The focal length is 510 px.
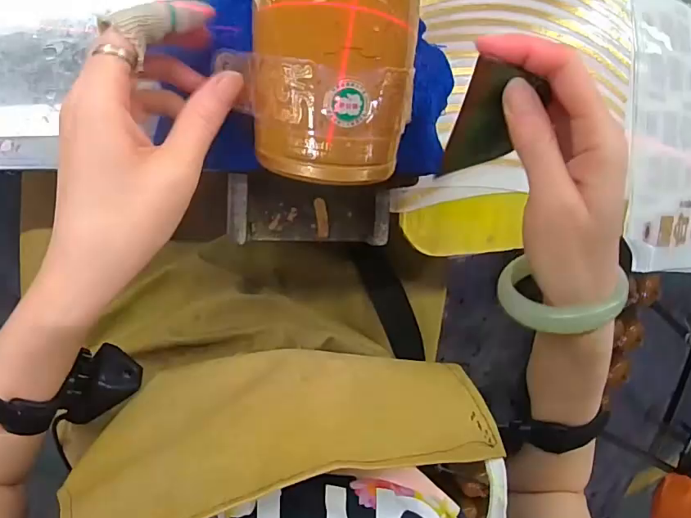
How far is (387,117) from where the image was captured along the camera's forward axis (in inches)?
9.31

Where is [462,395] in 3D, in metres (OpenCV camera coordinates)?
(0.061, 0.067, 0.240)

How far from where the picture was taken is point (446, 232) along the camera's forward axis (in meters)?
0.367

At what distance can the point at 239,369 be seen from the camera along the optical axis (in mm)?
272

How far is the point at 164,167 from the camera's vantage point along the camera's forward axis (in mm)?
206

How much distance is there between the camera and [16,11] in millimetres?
256

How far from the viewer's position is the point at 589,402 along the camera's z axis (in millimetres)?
279

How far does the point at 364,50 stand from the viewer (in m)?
0.210

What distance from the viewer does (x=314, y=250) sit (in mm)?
464

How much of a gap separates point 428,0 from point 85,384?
0.340 meters

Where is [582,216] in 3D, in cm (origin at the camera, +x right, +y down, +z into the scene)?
(10.9, -1.5, 21.0)

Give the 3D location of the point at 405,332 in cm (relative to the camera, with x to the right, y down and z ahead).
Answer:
(5.5, 6.5, 45.0)

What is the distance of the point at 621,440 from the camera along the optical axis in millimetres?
1600
